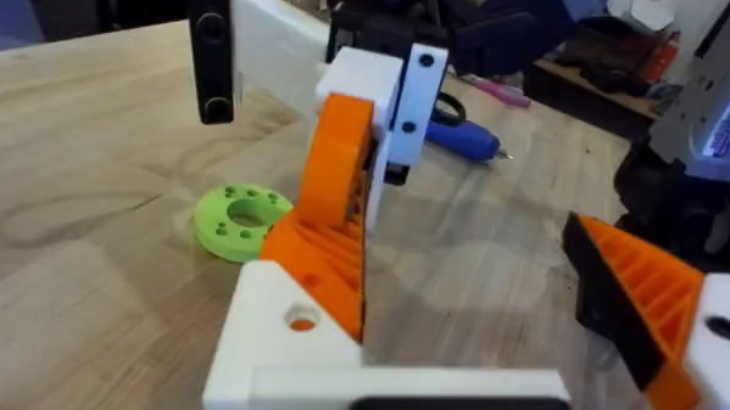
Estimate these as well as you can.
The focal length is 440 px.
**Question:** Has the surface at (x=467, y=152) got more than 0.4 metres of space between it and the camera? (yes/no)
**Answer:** yes

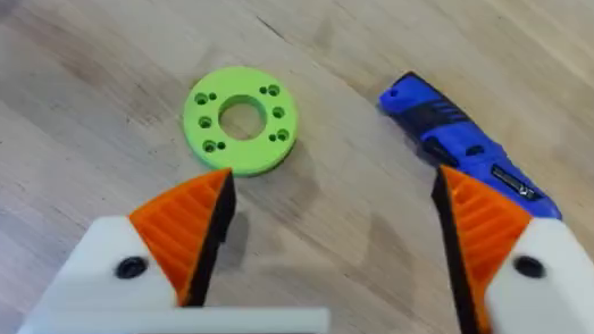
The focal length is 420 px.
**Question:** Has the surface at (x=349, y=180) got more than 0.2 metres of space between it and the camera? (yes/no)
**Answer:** yes

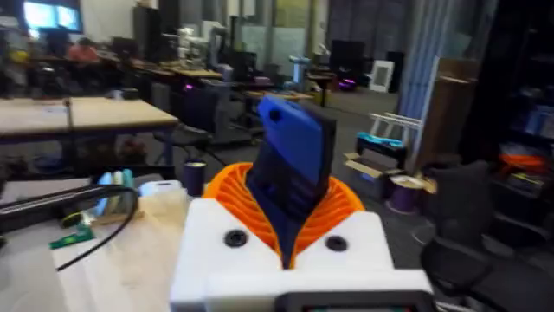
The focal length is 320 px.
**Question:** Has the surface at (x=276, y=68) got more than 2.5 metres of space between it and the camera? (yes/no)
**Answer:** yes

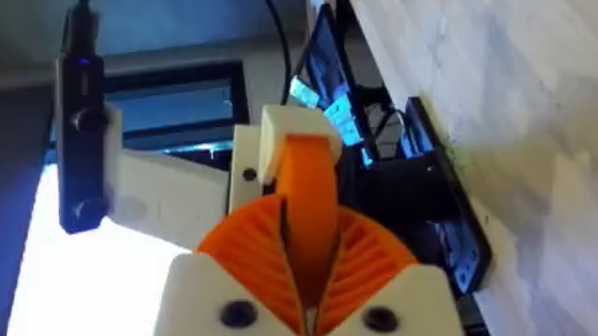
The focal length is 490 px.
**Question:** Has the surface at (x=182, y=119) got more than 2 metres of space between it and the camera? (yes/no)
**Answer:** yes

